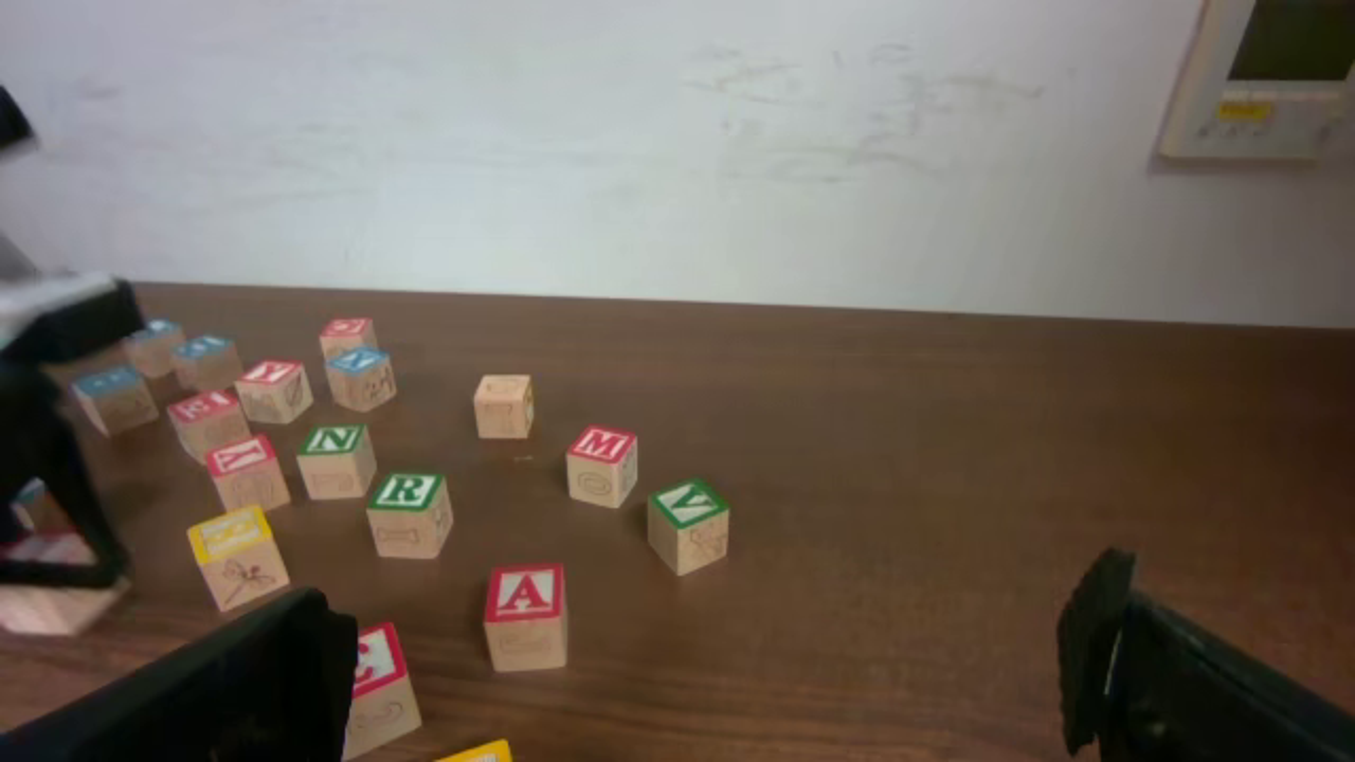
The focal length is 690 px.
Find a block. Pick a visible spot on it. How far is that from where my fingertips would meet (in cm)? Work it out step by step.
Where the fingertips would meet: at (670, 631), depth ≈ 9.5 cm
Block: at (524, 606), depth ≈ 27.7 cm
Forward = object depth - fingertip depth = 27.7 - 9.5 = 18.2 cm
Right of the fingertips ≈ -5.9 cm
Down from the fingertips ≈ 5.7 cm
Straight-line distance = √(forward² + right² + down²) = √(18.2² + (-5.9)² + 5.7²) = 20.0 cm
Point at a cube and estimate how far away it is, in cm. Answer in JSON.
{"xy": [233, 542], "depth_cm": 30.7}
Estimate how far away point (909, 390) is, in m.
0.49
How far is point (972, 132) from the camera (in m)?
0.53
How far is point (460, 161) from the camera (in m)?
0.58
